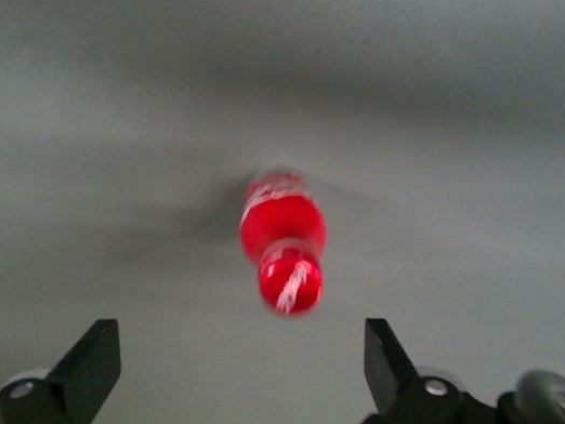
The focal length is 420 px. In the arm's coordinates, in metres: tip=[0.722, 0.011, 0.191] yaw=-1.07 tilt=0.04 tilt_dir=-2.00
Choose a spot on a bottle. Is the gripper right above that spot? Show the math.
Bottle: at (283, 237)
Where the gripper would land: (247, 212)
Offset right in the image ≈ 0.020 m
Offset up in the image ≈ 0.018 m, after correcting for the viewing angle (in raw pixels, the point is below the landing spot)
Image right, in the arm's axes = (cos(yaw), sin(yaw)) = (cos(-1.07), sin(-1.07)) = (0.480, -0.877)
Image up, in the arm's axes = (-sin(yaw), cos(yaw)) = (0.877, 0.480)
Move = offset right · image right + offset up · image up = 0.020 · (0.480, -0.877) + 0.018 · (0.877, 0.480) = (0.025, -0.009) m
Target = tip + move = (0.722, 0.011) + (0.025, -0.009) = (0.747, 0.002) m
Length of the move = √(0.025² + (-0.009)²) = 0.027 m
Lined up (within 0.02 m)? 0.027 ≥ 0.02, so no
